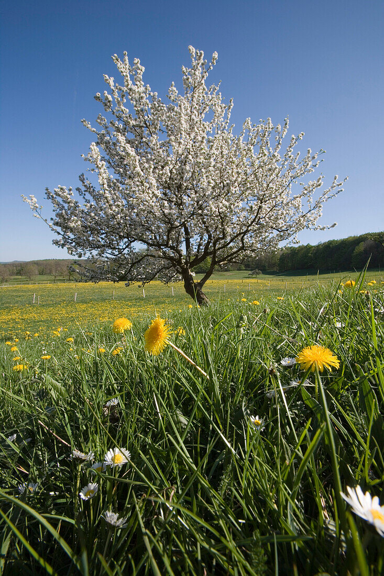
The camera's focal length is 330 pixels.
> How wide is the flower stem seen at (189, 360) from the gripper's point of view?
Somewhere near 0.003 metres.
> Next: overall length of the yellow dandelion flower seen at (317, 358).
Roughly 0.040 metres at its longest.
